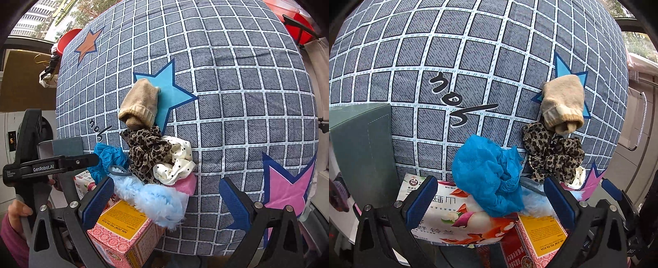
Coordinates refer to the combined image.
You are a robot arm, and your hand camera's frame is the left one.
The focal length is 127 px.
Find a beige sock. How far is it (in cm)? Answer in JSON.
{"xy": [140, 104], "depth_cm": 18.0}
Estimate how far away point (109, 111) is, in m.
0.253
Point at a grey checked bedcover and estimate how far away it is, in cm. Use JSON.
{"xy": [236, 86], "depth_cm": 16.4}
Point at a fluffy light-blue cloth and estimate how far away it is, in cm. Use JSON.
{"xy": [156, 197], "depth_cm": 13.8}
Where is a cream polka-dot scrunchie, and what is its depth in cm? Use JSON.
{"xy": [176, 165], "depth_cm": 16.0}
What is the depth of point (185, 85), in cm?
19.2
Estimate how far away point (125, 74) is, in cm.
23.0
